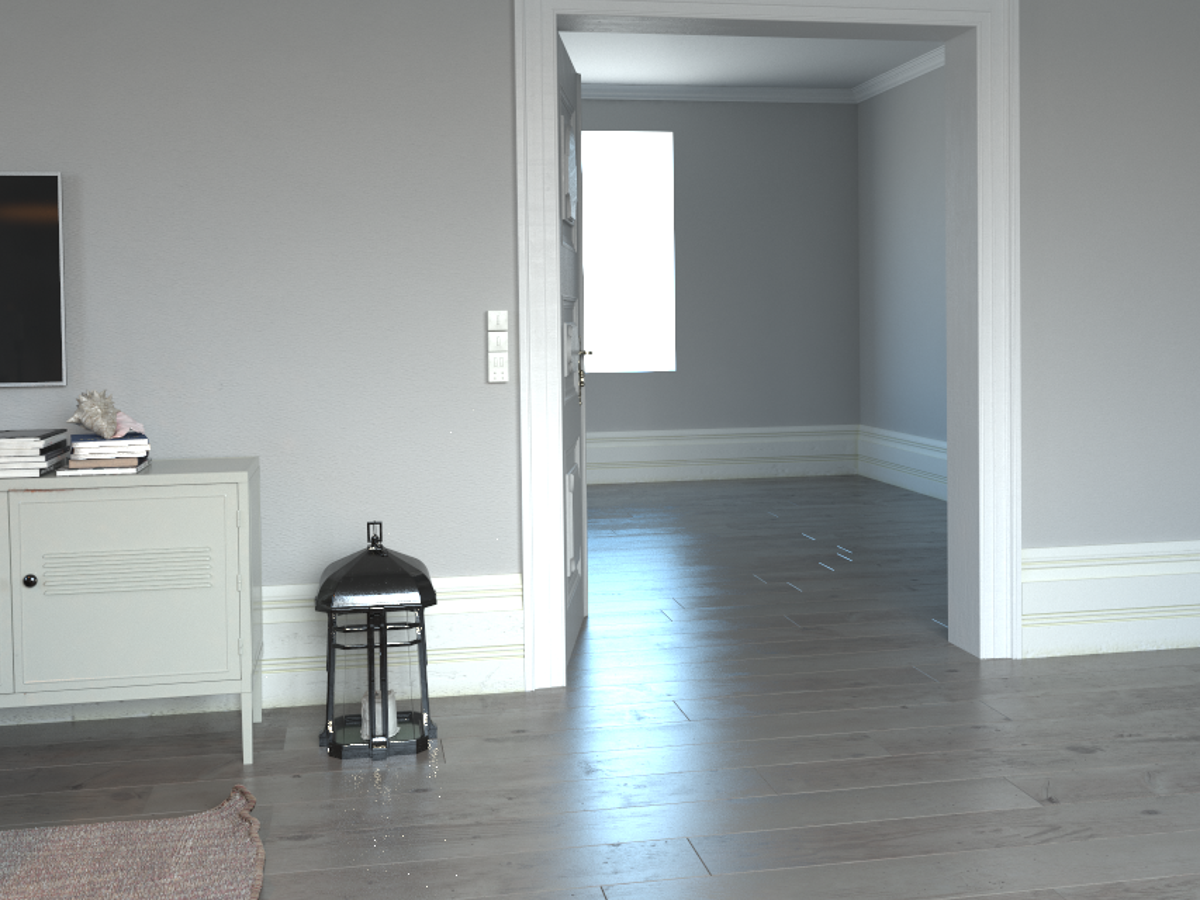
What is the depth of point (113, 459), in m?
3.296
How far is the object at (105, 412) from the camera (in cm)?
329.3
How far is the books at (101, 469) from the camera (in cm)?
329.3
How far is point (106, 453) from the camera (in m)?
3.289
